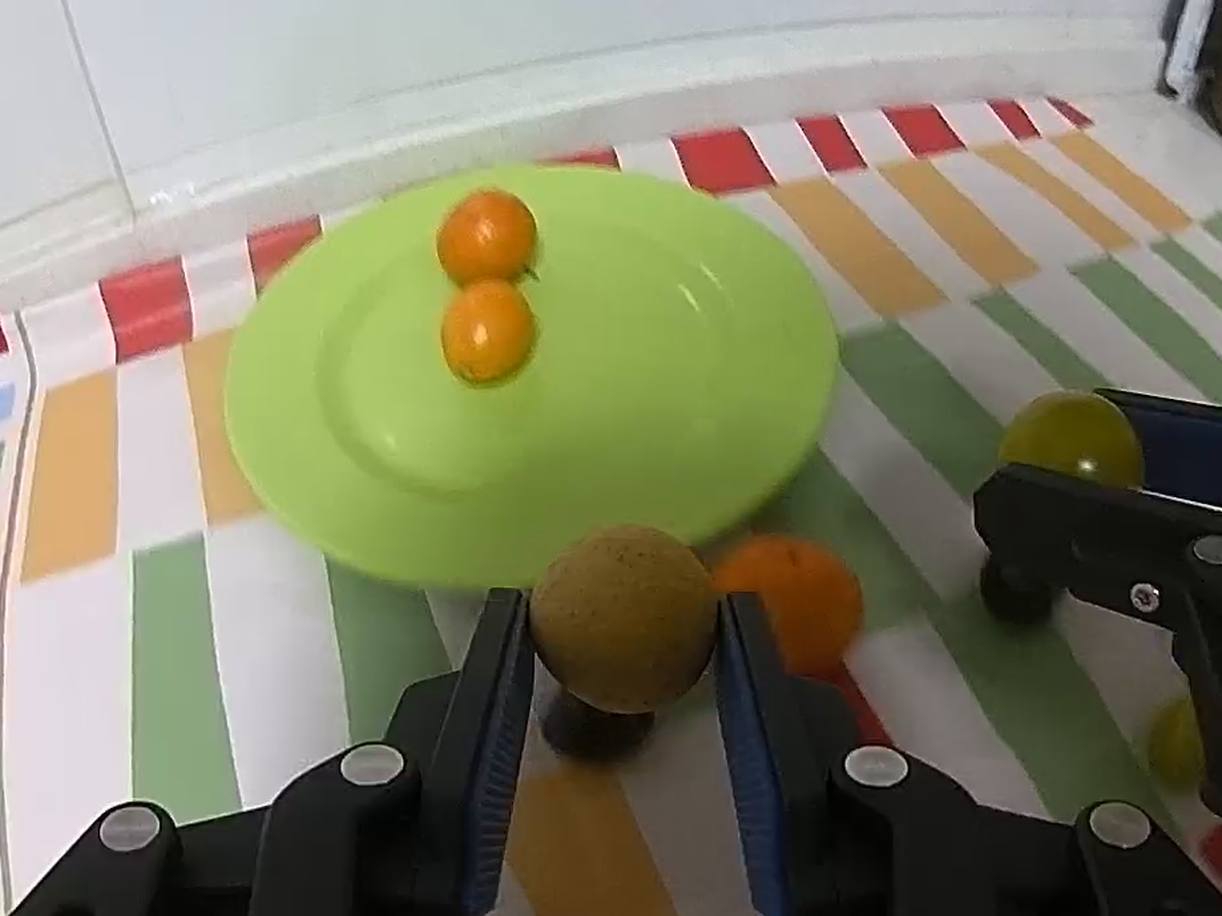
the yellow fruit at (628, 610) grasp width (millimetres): 27
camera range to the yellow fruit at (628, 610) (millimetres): 110
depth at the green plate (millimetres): 282
